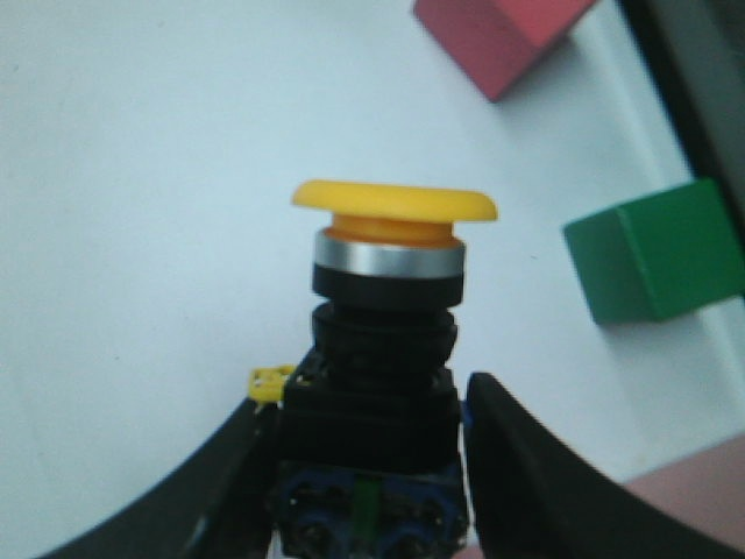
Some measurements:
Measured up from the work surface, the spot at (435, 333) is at 0.164 meters.
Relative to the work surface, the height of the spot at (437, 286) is 0.167 meters.
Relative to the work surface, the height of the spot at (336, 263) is 0.164 meters.
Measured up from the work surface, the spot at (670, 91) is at 0.000 meters.
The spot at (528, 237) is 0.000 meters above the work surface.
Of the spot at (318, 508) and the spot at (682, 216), the spot at (318, 508) is higher.
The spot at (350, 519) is 0.158 meters above the work surface.
